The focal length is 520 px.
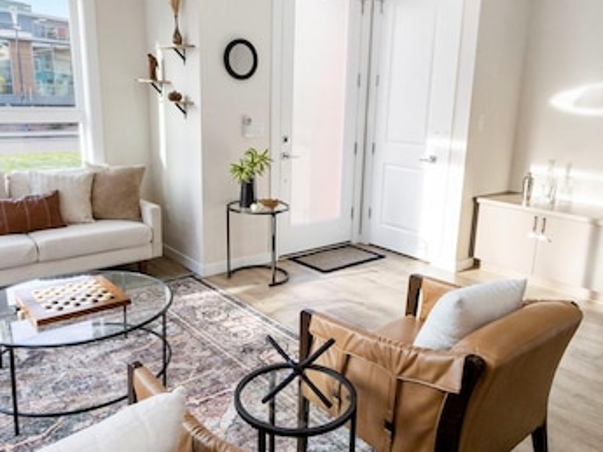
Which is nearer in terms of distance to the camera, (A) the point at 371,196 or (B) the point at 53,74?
(B) the point at 53,74

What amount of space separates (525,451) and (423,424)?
95 centimetres

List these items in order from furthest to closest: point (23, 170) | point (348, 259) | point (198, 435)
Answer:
point (348, 259), point (23, 170), point (198, 435)

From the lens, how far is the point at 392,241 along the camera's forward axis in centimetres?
478

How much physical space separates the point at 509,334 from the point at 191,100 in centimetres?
300

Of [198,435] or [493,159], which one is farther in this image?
[493,159]

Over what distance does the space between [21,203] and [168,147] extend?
118 centimetres

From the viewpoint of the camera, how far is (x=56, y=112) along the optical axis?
4.03 metres

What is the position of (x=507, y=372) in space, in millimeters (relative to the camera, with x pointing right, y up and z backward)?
(567, -403, -1435)

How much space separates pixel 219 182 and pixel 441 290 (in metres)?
2.26

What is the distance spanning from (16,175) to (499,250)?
3637 millimetres

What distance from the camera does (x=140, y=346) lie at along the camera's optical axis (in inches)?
114

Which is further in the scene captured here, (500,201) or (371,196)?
(371,196)

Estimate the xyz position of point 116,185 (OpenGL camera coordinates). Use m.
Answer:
(-1.35, 0.30, -3.84)

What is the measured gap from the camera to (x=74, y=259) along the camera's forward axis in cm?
350

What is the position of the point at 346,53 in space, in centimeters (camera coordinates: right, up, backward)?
(39, 149, -449)

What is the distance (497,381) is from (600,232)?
271 cm

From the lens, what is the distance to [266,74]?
4.03m

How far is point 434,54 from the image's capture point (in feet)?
13.6

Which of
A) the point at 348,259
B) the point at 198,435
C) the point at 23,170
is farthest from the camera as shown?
the point at 348,259

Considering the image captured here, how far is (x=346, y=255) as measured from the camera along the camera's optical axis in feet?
15.2

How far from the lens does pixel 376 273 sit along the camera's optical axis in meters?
4.24

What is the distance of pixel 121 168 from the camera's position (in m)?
3.89
